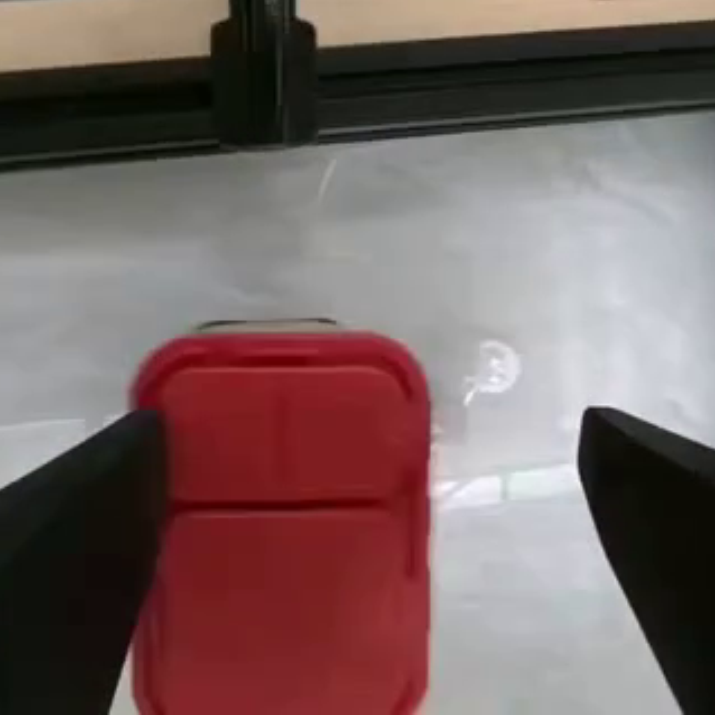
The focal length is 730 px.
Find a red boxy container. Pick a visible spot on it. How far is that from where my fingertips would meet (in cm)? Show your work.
Where the fingertips would meet: pixel (378, 437), depth: about 10.9 cm
Red boxy container: pixel (283, 633), depth: about 10.3 cm
Forward = object depth - fingertip depth = 10.3 - 10.9 = -0.6 cm
Right of the fingertips: about -1.4 cm
Down from the fingertips: about 2.7 cm
Total distance = sqrt(forward^2 + right^2 + down^2) = sqrt((-0.6)^2 + (-1.4)^2 + 2.7^2) = 3.1 cm
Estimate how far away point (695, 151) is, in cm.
20.7
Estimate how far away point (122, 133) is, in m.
0.183
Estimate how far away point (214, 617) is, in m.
0.102
